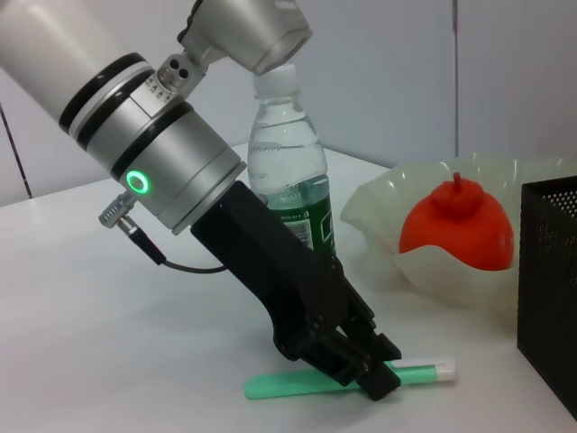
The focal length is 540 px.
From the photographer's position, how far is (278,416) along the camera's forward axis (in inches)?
12.62

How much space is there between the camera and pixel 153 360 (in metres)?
0.39

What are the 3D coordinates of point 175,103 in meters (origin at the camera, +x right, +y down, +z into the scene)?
(-0.060, -0.058, 0.276)

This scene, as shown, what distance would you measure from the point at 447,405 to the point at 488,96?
0.34 meters

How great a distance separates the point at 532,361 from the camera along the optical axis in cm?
33.0

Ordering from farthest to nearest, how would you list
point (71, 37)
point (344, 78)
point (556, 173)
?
point (344, 78) > point (556, 173) > point (71, 37)

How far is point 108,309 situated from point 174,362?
11.0cm

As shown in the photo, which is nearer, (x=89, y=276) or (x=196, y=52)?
(x=196, y=52)

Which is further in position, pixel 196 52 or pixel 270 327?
pixel 270 327

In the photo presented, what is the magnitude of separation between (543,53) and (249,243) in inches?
13.75

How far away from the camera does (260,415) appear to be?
12.73 inches

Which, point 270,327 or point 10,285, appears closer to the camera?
point 270,327

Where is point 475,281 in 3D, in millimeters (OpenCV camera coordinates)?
(118, 42, 357)

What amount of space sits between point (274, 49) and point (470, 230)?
217 mm

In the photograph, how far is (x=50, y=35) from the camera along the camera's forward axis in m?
0.25

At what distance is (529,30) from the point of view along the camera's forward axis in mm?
484

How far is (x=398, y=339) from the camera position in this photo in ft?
1.23

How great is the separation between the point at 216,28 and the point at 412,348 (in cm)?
23.3

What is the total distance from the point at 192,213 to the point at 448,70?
15.73 inches

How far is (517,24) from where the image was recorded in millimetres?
493

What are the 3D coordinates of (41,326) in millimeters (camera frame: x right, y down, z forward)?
(-207, 88, 449)

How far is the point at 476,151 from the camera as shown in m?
0.58

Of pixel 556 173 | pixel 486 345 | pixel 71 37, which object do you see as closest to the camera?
pixel 71 37
